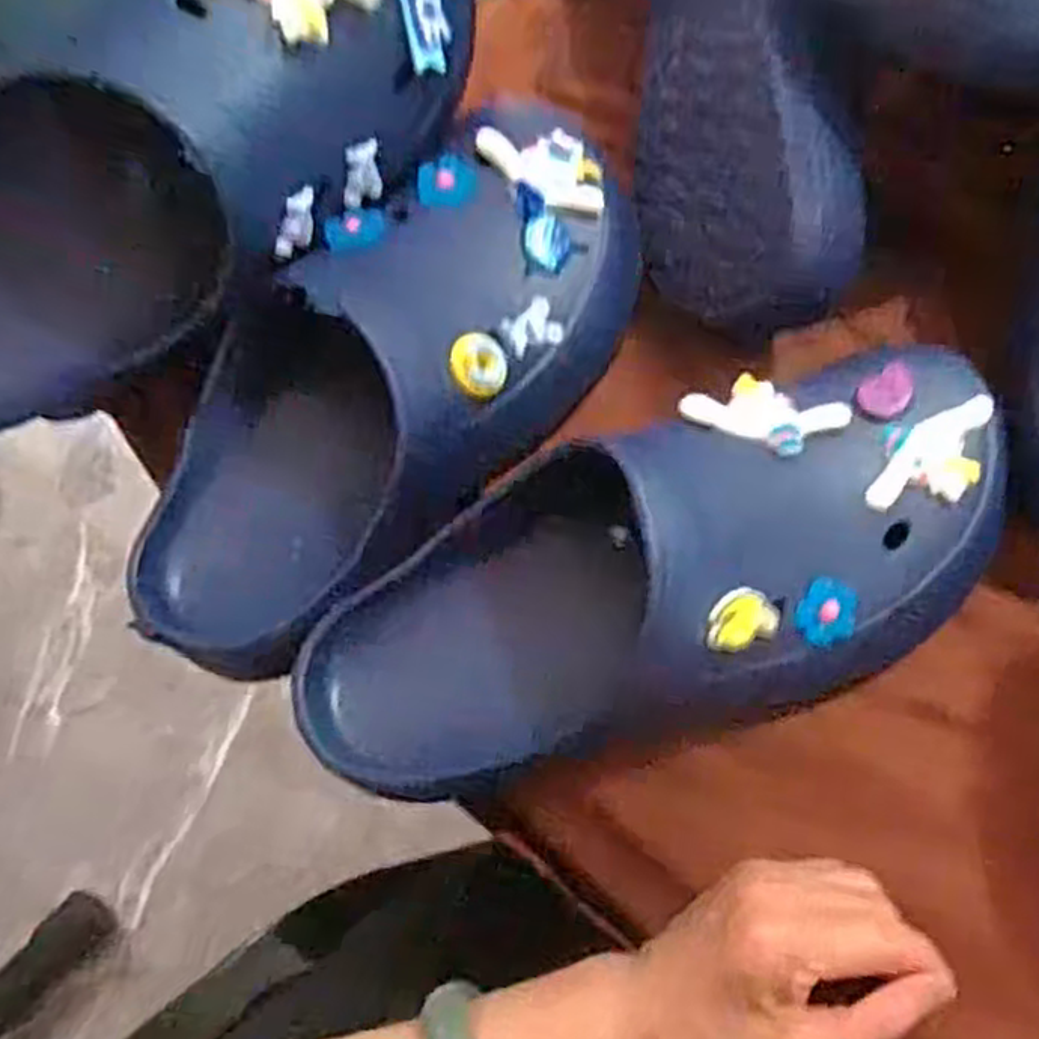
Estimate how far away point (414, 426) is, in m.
0.38
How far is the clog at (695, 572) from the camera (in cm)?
38.9
